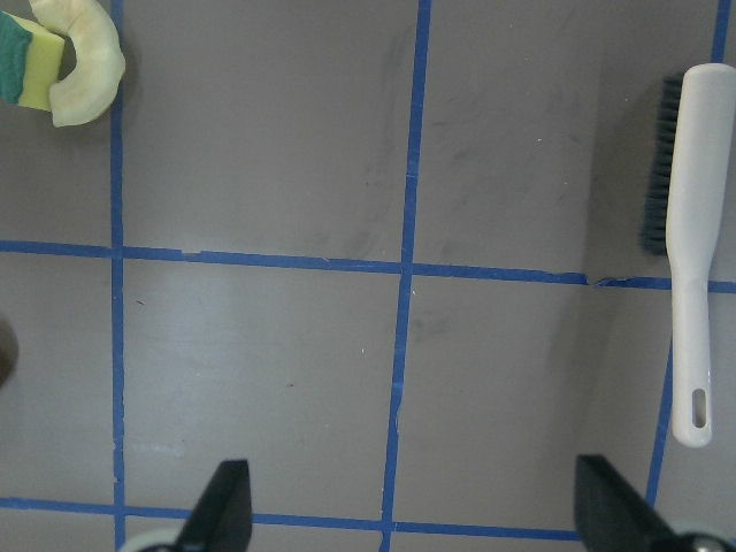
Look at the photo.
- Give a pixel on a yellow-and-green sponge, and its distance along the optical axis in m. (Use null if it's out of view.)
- 25,60, 0.388 m
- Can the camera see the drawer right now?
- No.
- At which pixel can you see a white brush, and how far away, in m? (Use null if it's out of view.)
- 697,230, 0.387 m
